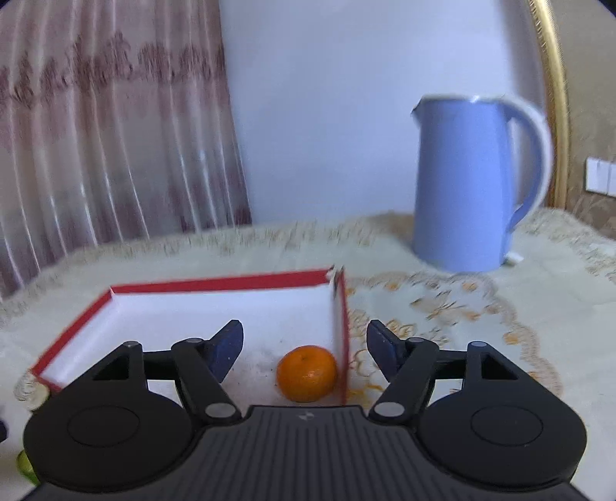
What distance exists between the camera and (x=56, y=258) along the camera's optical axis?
0.710m

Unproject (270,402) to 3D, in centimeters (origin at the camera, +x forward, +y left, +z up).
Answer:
(20.4, 2.7, -11.3)

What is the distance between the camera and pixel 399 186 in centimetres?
96.1

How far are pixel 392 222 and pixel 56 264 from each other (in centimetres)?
84.5

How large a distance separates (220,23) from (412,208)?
120.8 centimetres

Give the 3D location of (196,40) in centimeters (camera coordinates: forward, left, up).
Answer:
(94.6, 48.1, 95.8)

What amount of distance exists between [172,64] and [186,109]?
0.229m

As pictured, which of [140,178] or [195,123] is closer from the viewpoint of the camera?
[140,178]

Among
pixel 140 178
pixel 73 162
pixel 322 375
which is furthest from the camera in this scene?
pixel 140 178

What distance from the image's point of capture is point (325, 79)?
0.913 metres

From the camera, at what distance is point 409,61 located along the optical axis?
2.410ft

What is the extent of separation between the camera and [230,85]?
1.121 m

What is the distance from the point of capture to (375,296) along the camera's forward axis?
12.75 inches

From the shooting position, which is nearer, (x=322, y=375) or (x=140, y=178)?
(x=322, y=375)

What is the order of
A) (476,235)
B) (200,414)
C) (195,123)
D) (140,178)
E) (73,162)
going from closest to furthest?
(200,414) < (476,235) < (73,162) < (140,178) < (195,123)

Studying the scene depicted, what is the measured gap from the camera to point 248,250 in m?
0.491

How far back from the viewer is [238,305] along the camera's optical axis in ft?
1.073

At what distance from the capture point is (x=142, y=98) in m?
0.820

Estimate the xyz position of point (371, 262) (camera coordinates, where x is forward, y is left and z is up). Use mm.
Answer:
(403, -93, -8)

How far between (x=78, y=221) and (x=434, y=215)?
1.023 meters

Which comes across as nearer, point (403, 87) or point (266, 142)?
point (403, 87)

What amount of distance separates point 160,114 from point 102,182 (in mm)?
341

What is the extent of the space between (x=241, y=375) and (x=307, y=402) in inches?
2.74
